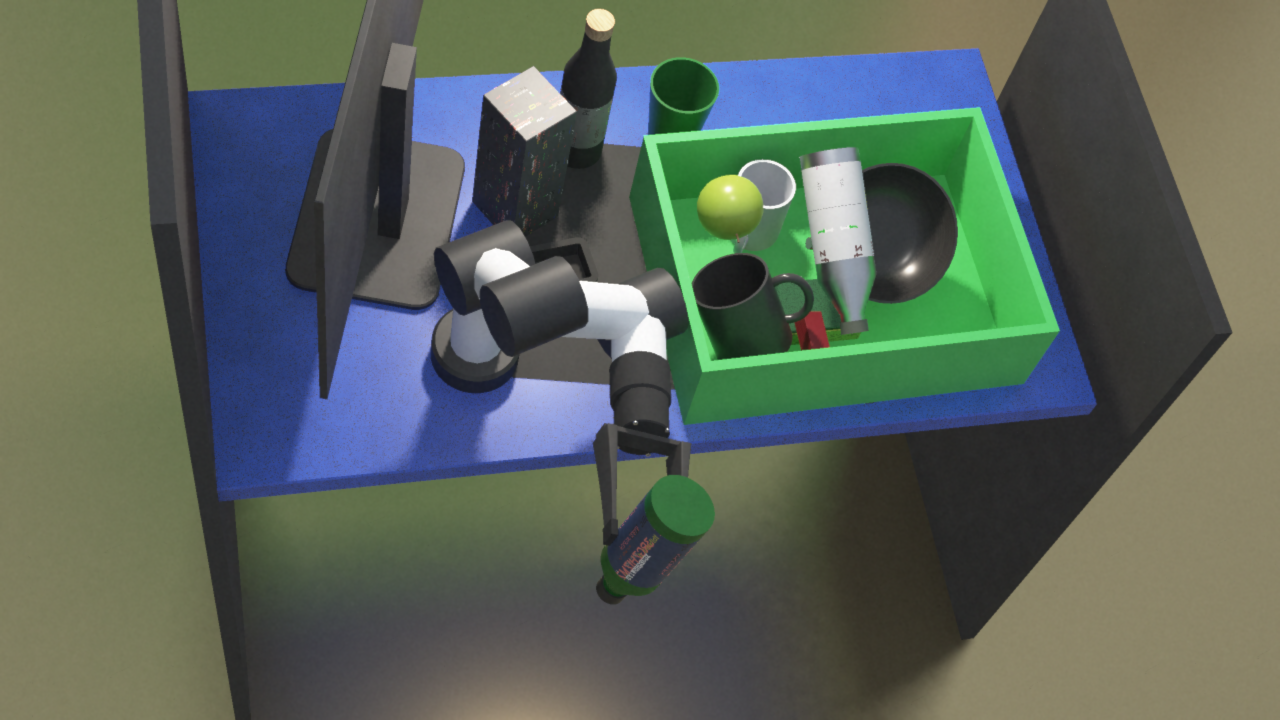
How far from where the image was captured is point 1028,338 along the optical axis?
1940 mm

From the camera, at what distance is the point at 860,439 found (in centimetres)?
285.4

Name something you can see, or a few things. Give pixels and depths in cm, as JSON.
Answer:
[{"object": "monitor", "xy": [354, 182], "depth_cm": 170.5}, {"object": "bottle", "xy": [590, 89], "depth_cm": 197.7}]

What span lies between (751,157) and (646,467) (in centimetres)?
83.6

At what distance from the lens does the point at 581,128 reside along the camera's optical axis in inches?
80.09

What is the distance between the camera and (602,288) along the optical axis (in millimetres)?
1779

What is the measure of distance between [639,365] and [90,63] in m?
1.600

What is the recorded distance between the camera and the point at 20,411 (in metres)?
2.676

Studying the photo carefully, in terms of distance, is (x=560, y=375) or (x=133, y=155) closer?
(x=560, y=375)

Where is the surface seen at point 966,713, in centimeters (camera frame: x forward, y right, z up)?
(265.3, 48.1, -52.1)

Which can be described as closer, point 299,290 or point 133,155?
point 299,290

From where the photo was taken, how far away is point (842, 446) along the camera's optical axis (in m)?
2.843

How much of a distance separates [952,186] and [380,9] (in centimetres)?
79.0

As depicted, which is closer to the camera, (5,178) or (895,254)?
(895,254)

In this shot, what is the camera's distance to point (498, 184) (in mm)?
1976

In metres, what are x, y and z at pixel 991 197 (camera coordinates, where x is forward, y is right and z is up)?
(2.045, 0.399, 0.185)

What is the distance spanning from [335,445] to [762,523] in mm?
1021

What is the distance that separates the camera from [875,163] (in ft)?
6.941
